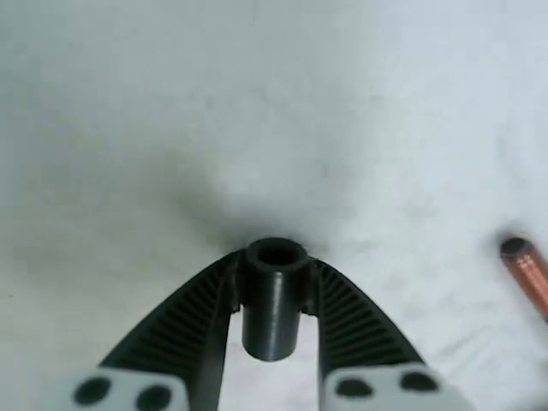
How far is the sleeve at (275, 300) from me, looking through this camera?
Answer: around 11.9 cm
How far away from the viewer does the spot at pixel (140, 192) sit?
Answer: around 12.2 cm
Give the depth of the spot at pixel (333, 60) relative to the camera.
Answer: around 10.3 cm
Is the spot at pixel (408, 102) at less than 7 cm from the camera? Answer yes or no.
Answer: no
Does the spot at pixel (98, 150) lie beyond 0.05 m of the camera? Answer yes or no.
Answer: yes
